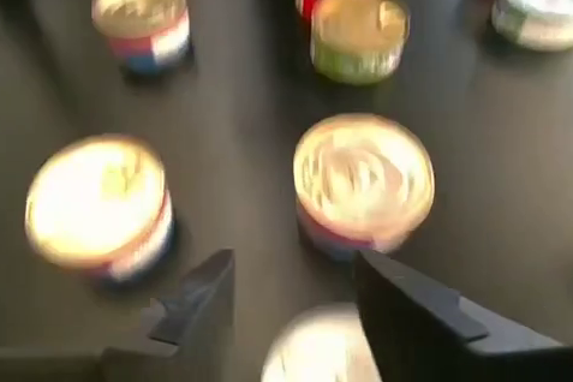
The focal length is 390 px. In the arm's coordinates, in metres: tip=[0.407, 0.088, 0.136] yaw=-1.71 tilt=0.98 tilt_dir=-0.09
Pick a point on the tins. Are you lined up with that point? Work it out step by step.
Tins: at (363, 178)
Where the gripper would land if lowered straight down: (298, 358)
Error right in the image ~ 0.044 m
Error up in the image ~ 0.102 m
Image right, in the arm's axes = (cos(yaw), sin(yaw)) = (cos(-1.71), sin(-1.71)) = (-0.139, -0.990)
Image up, in the arm's axes = (-sin(yaw), cos(yaw)) = (0.990, -0.139)
Move = error right * image right + error up * image up = 0.044 * (-0.139, -0.990) + 0.102 * (0.990, -0.139) = (0.095, -0.058) m
Target = tip + move = (0.407, 0.088) + (0.095, -0.058) = (0.502, 0.030) m
Distance to move = sqrt(0.095**2 + (-0.058)**2) = 0.111 m
Lined up (within 0.02 m)? 0.111 >= 0.02, so no
